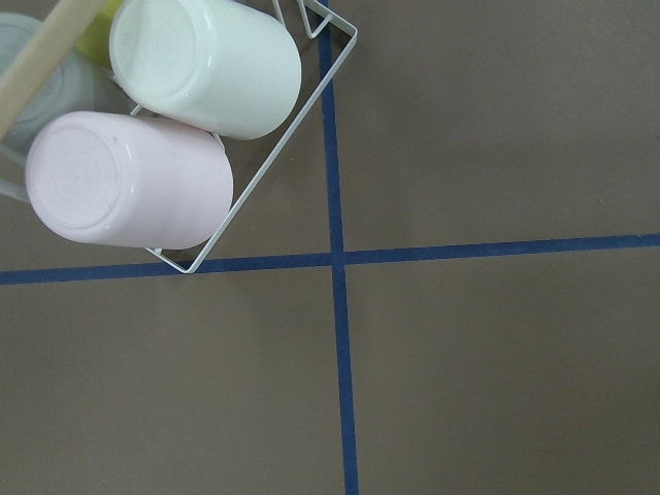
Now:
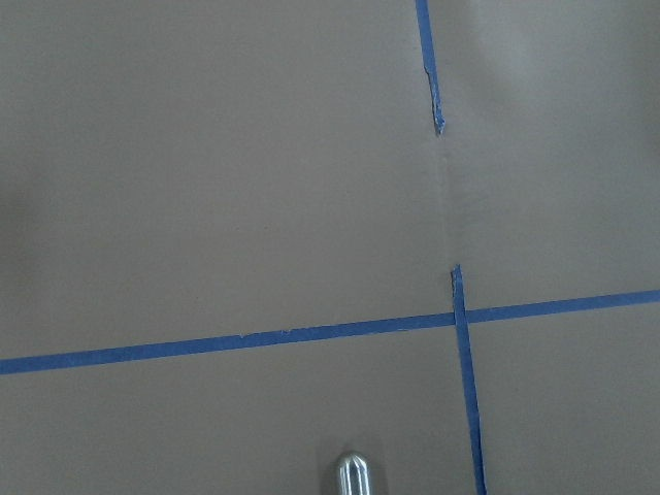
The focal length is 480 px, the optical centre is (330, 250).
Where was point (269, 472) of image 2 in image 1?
out of view
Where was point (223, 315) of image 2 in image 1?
[622, 216]
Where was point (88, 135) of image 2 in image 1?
[499, 51]
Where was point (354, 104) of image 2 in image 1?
out of view
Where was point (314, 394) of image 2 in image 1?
out of view
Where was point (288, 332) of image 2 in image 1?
out of view
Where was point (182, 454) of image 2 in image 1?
[591, 337]
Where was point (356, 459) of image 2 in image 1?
out of view
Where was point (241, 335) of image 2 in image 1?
[640, 235]
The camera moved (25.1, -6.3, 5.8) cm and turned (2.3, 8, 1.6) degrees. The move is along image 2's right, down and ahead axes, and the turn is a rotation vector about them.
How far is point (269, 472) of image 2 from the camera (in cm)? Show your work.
Same point in image 1: out of view, so can't triangulate
Depth ≈ 33.7 cm
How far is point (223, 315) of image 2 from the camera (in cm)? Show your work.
Same point in image 1: (622, 216)
Lens distortion: small
Without the rotation = (622, 216) rotated by (-2.3, -8, -1.6) degrees = (536, 230)
Disparity in x = 536 - 223 = 313 px
Pixels from centre = 536 - 330 = 206 px
Depth = (focal length × move right - pixels from centre × move ahead) / disparity = (480 × 25.1 - 206 × 5.8) / 313 = (12048 - 1194.8) / 313 = 10853.2 / 313 = 34.7 cm
